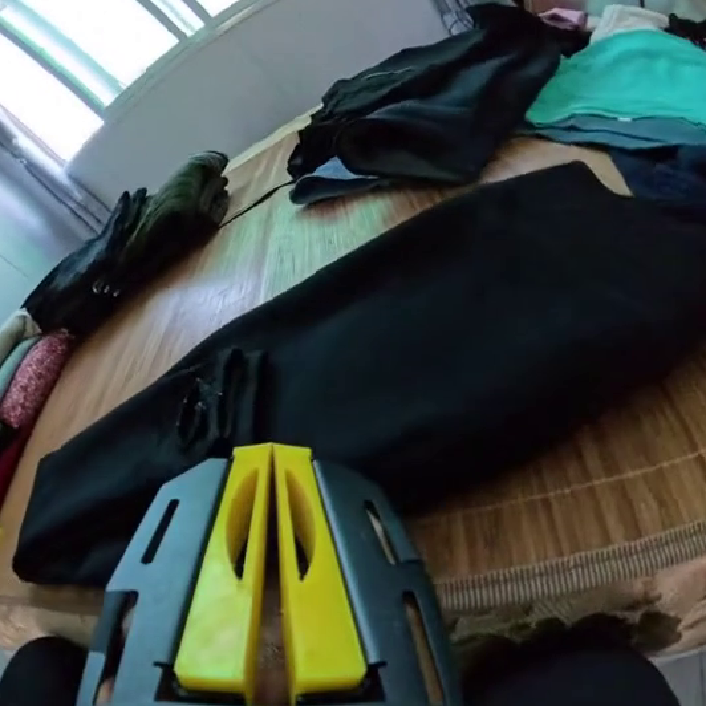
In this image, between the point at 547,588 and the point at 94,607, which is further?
the point at 94,607

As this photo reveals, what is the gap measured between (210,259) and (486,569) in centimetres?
75.5

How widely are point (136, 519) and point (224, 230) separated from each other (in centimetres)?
73.6

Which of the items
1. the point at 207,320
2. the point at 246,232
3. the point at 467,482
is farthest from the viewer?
the point at 246,232

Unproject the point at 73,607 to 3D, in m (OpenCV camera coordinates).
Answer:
(-0.319, 0.275, 0.271)

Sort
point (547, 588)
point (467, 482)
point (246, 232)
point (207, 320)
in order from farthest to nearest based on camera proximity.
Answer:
point (246, 232)
point (207, 320)
point (467, 482)
point (547, 588)

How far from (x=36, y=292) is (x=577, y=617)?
152.4 cm

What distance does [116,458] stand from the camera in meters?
0.301

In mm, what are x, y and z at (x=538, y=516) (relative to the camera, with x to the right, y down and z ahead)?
(105, 80, 179)

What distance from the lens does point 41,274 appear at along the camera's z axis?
203.2 centimetres

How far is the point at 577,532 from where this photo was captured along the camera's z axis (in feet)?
0.539

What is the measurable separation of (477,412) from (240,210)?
849 mm

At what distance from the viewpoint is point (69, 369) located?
2.904 feet

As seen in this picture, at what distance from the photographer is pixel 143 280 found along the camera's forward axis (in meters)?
0.925

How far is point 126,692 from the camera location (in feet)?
0.116

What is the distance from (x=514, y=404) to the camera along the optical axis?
7.26 inches

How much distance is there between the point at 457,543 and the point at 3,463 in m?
1.107

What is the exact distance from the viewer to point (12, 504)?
55.5cm

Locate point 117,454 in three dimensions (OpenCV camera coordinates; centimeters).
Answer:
(-23.1, 8.9, 30.6)

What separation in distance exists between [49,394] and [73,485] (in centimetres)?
84.8

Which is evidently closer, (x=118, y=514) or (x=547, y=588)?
(x=547, y=588)

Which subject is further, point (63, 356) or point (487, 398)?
point (63, 356)

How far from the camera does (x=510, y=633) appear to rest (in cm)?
15.9
